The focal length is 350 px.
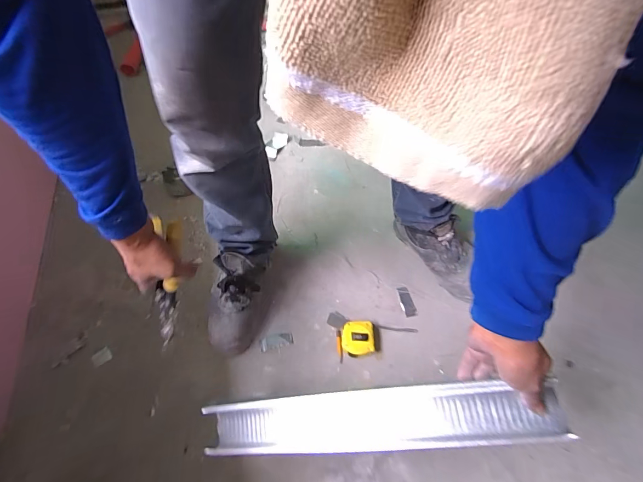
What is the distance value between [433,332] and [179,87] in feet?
2.147

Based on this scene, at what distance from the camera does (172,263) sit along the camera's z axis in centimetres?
46.0

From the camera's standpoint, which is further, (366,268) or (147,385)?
(366,268)

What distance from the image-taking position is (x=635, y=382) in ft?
2.403

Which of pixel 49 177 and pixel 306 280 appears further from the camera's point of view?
pixel 49 177

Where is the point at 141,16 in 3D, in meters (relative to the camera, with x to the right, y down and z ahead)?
(-0.198, -0.248, 0.385)

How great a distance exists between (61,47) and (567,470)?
0.911 m

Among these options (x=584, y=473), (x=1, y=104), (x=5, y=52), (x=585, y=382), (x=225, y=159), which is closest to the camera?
(x=5, y=52)

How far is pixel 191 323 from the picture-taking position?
0.752 m

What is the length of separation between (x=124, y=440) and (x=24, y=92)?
24.27 inches

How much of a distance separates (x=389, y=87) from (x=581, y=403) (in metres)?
0.831

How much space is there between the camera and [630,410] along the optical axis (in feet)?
2.258

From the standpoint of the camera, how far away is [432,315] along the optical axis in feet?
2.529

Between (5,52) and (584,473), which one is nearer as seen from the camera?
(5,52)

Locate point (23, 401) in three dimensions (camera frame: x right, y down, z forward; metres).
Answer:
(-0.548, 0.296, 0.642)

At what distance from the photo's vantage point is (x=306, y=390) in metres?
0.677

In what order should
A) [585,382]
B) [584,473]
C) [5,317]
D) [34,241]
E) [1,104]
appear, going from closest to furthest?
[1,104] → [584,473] → [585,382] → [5,317] → [34,241]

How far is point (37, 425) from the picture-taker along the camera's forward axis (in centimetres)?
63.0

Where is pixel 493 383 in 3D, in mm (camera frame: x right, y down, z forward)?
(204, 169, 412)

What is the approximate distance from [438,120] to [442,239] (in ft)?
2.277

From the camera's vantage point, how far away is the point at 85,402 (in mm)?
664

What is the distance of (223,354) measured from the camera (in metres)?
0.716

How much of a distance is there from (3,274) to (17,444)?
39.0cm
